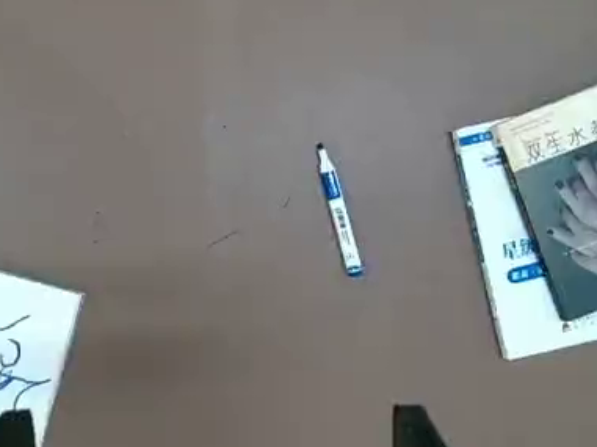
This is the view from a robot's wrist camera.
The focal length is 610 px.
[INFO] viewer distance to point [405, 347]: 63.1 centimeters
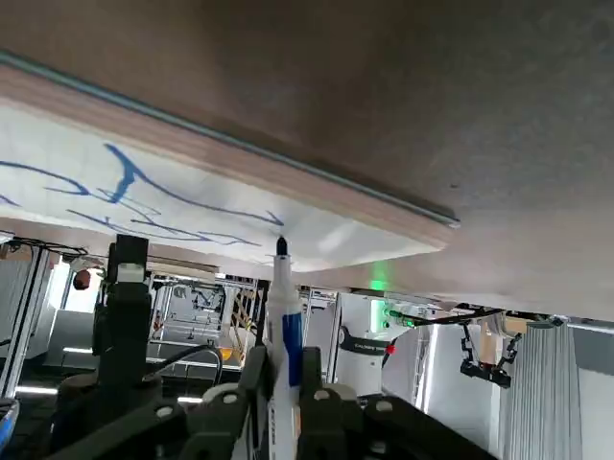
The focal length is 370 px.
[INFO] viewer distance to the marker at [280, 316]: 14.1 centimeters
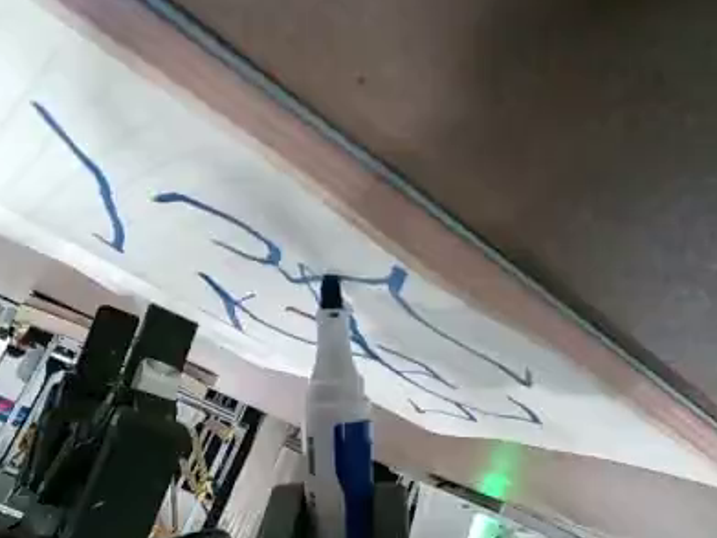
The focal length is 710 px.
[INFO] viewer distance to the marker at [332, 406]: 14.2 centimeters
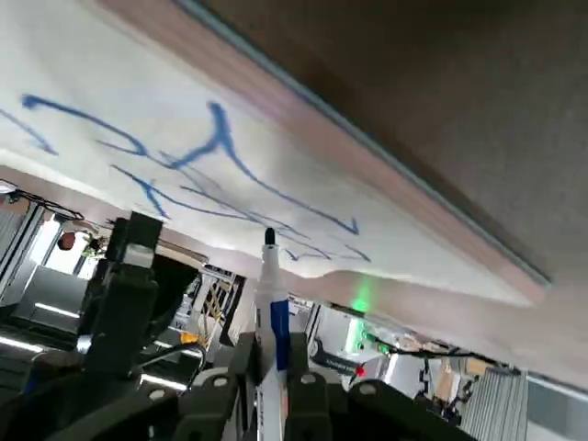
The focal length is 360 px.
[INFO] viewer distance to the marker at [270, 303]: 14.1 centimeters
